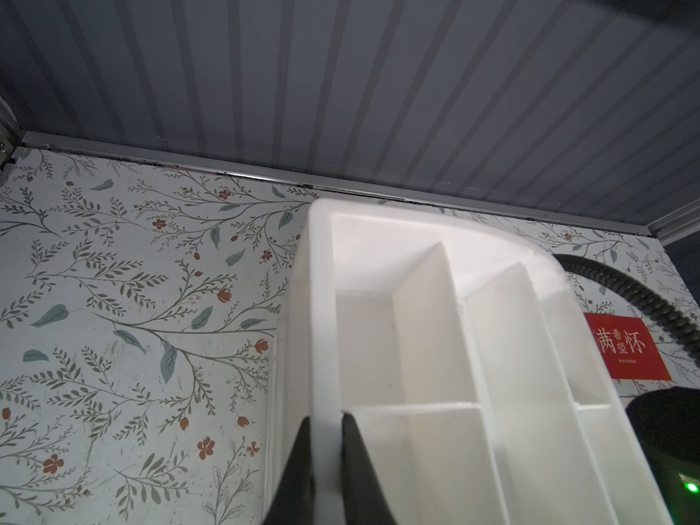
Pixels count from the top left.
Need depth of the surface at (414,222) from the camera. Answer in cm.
15 cm.

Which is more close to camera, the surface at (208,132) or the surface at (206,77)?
The surface at (206,77).

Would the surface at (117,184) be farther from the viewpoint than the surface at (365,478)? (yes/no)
Yes.

